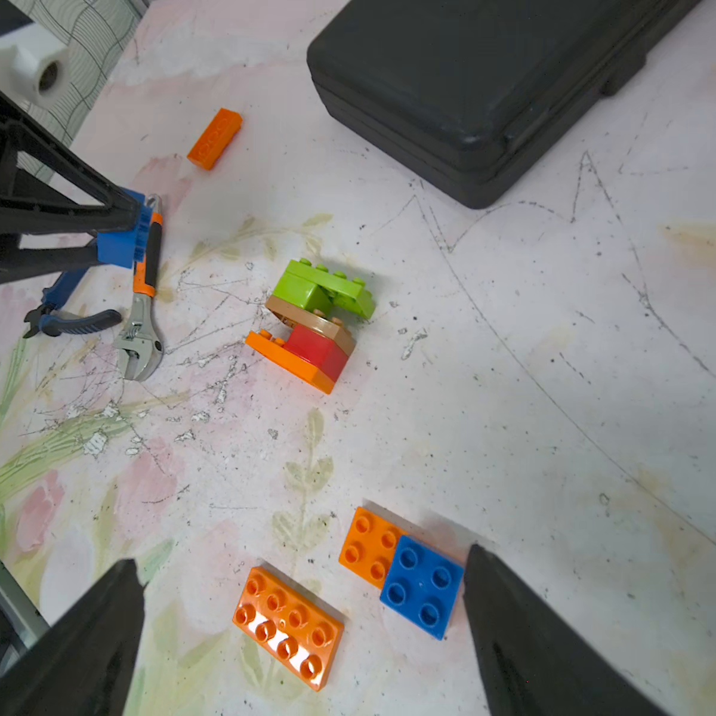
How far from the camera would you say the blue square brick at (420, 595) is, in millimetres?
about 192 mm
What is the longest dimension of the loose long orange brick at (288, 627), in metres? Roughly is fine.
about 0.06 m
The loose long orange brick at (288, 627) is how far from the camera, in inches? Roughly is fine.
about 9 in
